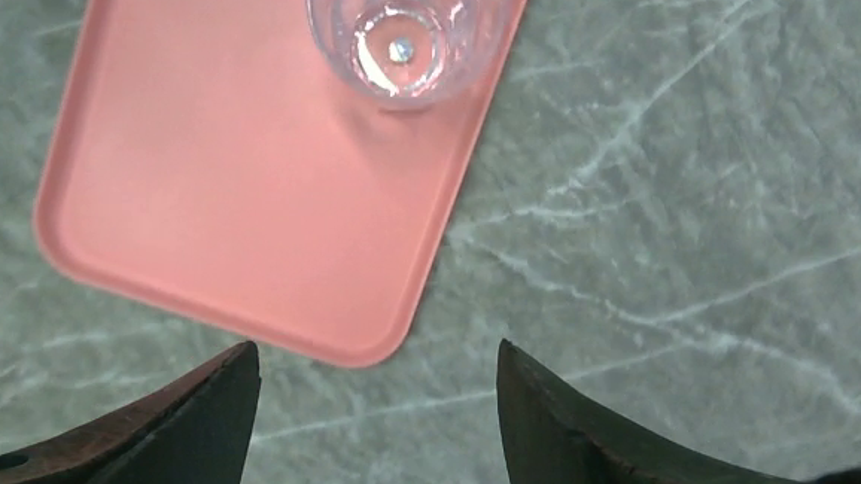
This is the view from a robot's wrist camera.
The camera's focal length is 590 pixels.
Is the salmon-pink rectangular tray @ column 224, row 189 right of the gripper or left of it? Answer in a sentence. To line up with the salmon-pink rectangular tray @ column 224, row 189, the gripper must shift left.
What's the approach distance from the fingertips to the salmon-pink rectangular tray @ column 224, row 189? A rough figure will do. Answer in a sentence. For the fingertips to be even with the salmon-pink rectangular tray @ column 224, row 189, the arm must advance 0.18 meters.
